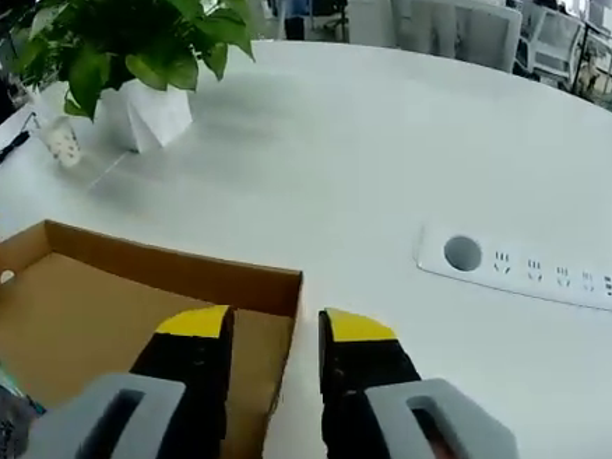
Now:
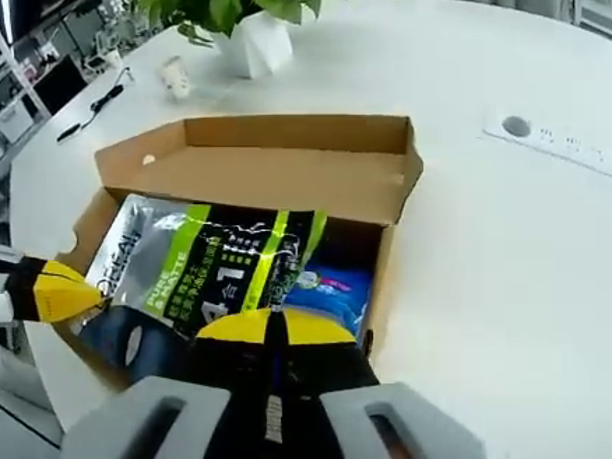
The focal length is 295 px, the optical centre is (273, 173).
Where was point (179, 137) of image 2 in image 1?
[41, 245]
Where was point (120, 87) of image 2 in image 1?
[26, 134]
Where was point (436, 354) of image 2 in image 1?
out of view
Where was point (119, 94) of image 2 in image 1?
[23, 143]
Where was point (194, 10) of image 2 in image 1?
[72, 70]
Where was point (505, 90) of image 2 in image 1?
[452, 189]
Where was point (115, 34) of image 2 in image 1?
hidden
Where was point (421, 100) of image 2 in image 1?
[336, 210]
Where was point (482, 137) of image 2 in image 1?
[418, 273]
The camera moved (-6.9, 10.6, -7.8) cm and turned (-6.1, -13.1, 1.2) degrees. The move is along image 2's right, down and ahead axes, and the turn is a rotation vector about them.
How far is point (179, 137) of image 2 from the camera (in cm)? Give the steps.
Same point in image 1: (41, 245)
Lens distortion: too large to triangulate
Depth by eye ≈ 39.7 cm
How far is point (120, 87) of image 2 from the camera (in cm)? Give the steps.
Same point in image 1: (26, 134)
Lens distortion: too large to triangulate
Depth by eye ≈ 85.7 cm
